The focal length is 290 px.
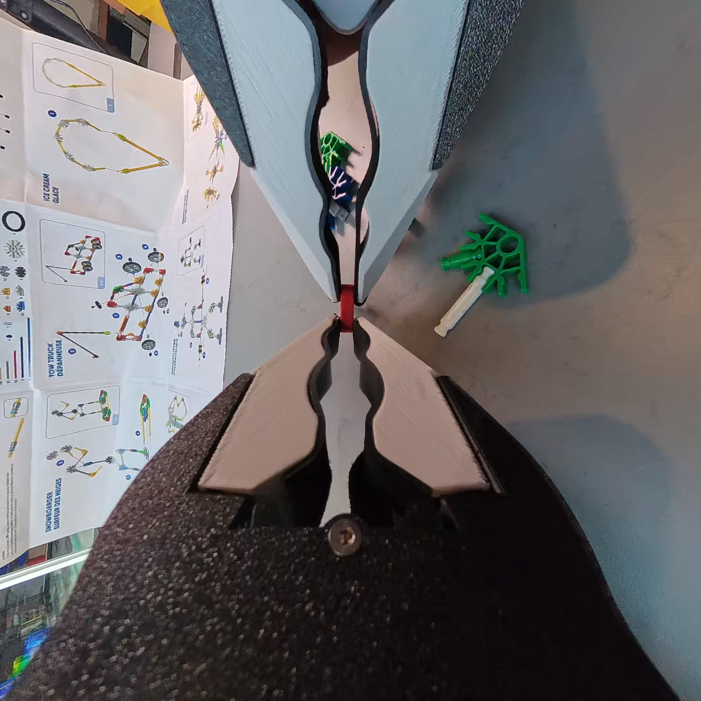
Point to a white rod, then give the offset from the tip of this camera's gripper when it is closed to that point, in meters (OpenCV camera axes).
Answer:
(460, 309), offset (0.047, -0.003, -0.028)

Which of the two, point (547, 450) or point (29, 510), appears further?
point (29, 510)

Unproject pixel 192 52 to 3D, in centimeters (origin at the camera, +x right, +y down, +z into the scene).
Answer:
(-4.3, -8.2, 8.1)

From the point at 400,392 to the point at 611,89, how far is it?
12.5 cm

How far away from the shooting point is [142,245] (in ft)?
1.20

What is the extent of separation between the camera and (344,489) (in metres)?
0.17

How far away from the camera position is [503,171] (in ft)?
0.40

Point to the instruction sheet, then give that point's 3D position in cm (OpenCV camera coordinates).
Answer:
(114,265), at (-28.2, -10.1, 35.1)

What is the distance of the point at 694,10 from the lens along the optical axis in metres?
0.09

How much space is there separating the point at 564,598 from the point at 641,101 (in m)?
0.14

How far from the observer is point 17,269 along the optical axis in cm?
29.3

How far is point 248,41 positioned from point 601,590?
0.14 m

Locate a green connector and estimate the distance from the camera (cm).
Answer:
(497, 254), 11.6 cm

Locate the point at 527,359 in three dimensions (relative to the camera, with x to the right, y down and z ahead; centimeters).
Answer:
(6.7, 0.3, 11.2)

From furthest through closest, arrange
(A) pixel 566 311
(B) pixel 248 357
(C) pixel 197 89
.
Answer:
1. (C) pixel 197 89
2. (B) pixel 248 357
3. (A) pixel 566 311

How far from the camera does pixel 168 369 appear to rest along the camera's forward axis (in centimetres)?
36.1

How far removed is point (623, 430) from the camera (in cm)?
9.3

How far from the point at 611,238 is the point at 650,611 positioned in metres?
0.12

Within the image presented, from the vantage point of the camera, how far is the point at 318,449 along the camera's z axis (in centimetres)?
7.2

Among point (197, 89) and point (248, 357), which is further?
point (197, 89)
